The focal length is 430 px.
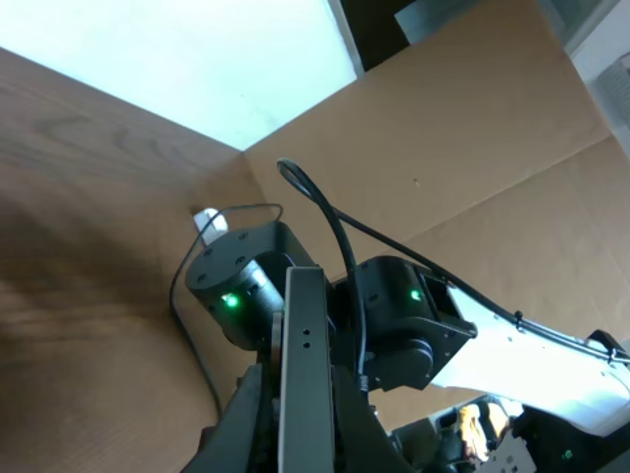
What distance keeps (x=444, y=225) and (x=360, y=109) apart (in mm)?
343

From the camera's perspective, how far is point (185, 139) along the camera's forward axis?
0.851 metres

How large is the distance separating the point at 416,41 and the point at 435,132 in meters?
0.221

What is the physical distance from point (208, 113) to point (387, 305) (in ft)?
2.371

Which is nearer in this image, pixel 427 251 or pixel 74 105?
pixel 74 105

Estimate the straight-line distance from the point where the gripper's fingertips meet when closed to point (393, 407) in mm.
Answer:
930

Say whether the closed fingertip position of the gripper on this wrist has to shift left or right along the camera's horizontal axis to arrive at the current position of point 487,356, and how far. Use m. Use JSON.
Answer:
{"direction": "right", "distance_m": 0.119}

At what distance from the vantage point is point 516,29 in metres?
0.920

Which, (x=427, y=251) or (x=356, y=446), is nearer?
(x=356, y=446)

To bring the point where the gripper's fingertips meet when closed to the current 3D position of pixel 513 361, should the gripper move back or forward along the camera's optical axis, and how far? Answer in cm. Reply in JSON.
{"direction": "forward", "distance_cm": 20.2}

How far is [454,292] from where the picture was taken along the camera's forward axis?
1.033 ft

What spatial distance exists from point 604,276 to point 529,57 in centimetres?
48.7

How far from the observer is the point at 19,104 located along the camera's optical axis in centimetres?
46.4

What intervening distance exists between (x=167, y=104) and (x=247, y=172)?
1.196 ft

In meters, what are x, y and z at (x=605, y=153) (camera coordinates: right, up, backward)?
(0.596, 0.171, -0.873)

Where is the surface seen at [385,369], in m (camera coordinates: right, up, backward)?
(0.043, -0.082, -0.262)

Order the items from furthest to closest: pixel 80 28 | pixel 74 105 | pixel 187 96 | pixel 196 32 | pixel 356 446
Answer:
pixel 187 96, pixel 196 32, pixel 74 105, pixel 80 28, pixel 356 446

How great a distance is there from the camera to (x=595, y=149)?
878 millimetres

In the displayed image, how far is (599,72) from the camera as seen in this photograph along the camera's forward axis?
8.901 feet

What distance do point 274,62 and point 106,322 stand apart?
578 millimetres

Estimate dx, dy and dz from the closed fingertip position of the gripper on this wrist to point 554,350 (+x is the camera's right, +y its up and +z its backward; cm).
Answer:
(17.8, -5.0, -21.7)

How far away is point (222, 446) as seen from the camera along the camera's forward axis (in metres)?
0.061

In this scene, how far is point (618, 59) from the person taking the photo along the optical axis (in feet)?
8.497

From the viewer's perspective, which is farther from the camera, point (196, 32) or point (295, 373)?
point (196, 32)

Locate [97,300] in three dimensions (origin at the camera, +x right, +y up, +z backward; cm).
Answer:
(-22.2, -6.5, -43.2)

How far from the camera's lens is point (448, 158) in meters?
0.969

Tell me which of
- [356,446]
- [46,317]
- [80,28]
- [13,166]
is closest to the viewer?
[356,446]
